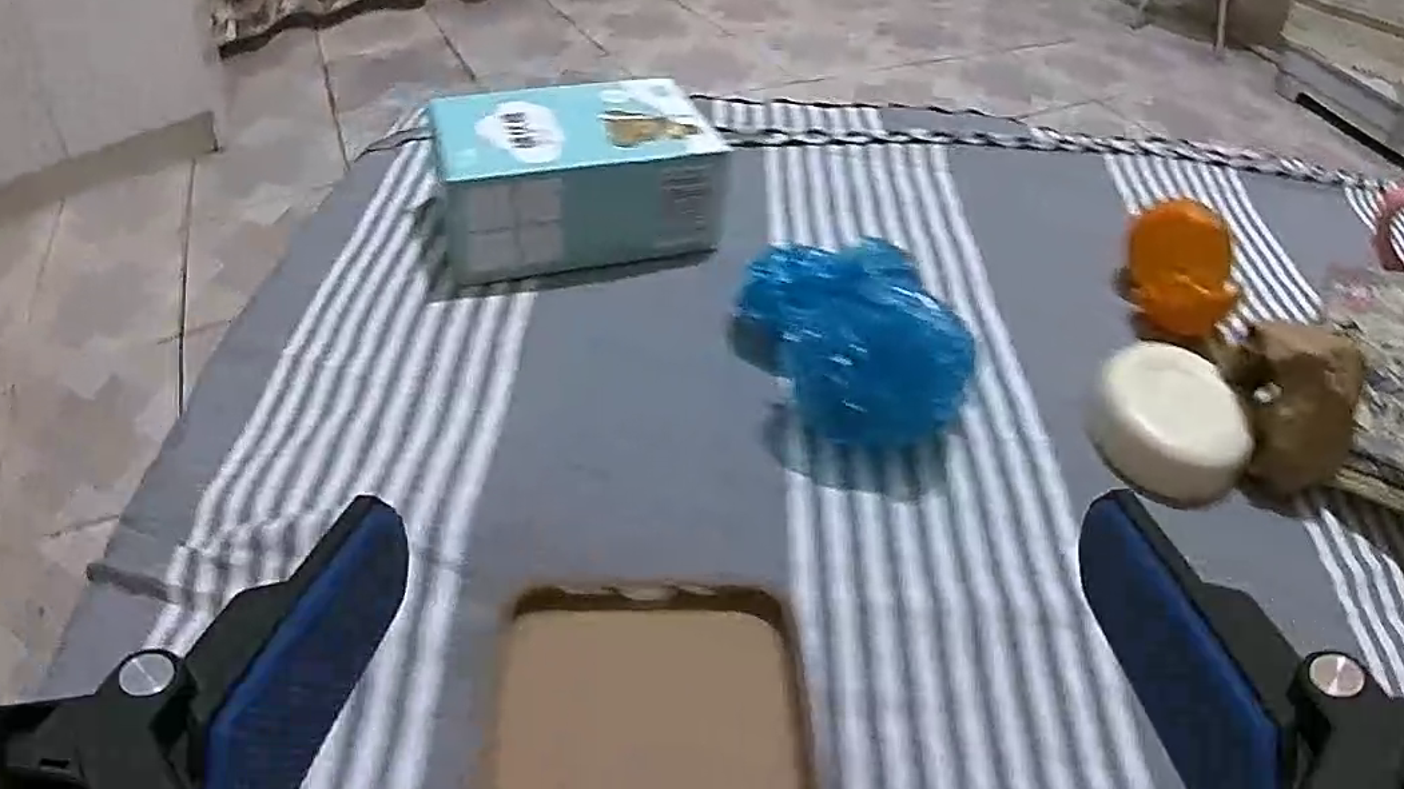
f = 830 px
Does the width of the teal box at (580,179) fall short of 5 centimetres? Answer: no
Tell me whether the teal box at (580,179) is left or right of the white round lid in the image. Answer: left
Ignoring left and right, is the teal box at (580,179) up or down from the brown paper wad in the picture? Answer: up
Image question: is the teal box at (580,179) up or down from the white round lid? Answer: up
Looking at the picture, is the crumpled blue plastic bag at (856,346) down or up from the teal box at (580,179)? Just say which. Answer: down
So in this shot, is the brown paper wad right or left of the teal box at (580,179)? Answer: right
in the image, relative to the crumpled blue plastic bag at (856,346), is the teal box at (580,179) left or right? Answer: left
